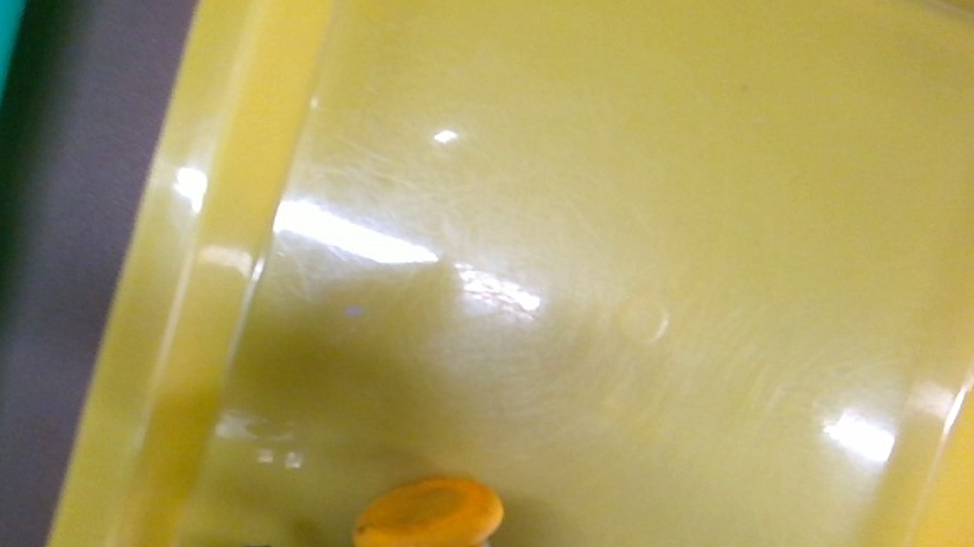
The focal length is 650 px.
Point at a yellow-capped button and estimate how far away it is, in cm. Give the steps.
Location: (425, 525)
Edges: (356, 525), (499, 525)
Apparent size = 499 − 356 = 143 px
Real size ≈ 3.7 cm
Depth = focal length × real size / apparent size = 650 × 3.7 / 143 = 16.8 cm
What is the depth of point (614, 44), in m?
0.18
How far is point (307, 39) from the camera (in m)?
0.17
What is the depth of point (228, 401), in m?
0.18
